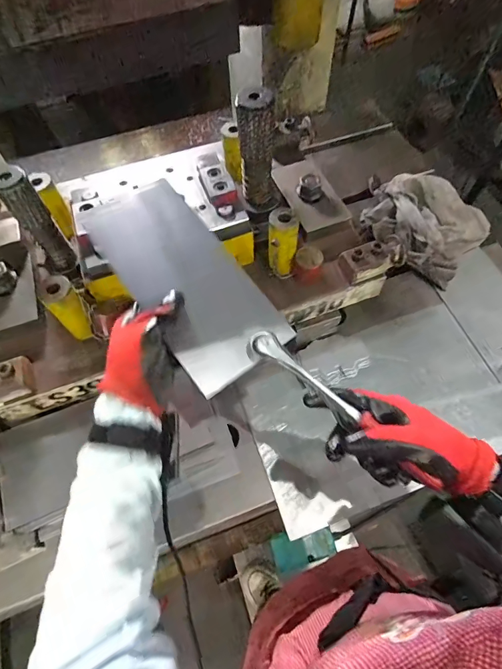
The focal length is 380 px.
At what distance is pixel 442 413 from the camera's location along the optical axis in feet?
2.01

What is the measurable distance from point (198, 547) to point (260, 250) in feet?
3.34

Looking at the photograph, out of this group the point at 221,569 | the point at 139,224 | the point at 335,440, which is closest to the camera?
the point at 335,440

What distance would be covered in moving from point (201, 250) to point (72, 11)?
222 mm

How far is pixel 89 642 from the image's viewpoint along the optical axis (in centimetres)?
26.0

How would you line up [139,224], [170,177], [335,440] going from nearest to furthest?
[335,440] → [139,224] → [170,177]

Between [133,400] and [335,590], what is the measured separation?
37.2 cm

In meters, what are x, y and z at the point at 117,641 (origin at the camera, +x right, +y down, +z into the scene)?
(-0.092, 0.212, 0.264)

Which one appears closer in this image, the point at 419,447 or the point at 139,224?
the point at 419,447

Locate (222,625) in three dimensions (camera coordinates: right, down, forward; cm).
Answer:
(-8.8, 90.1, 118.4)

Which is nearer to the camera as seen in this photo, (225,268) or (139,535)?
(139,535)

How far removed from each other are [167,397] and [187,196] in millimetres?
301

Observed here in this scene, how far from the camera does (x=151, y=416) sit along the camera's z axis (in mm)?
349

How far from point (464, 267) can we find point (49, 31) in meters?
0.72

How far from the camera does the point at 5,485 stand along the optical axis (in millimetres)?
478

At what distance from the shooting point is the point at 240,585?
3.962ft

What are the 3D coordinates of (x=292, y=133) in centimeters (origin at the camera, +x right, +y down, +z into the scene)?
(7.5, -36.7, 69.6)

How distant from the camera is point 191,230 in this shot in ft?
1.43

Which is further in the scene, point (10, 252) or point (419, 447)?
point (10, 252)

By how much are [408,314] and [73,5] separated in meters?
0.62

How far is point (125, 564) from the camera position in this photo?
292 mm

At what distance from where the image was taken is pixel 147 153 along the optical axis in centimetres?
122.4

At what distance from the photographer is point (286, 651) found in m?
0.42
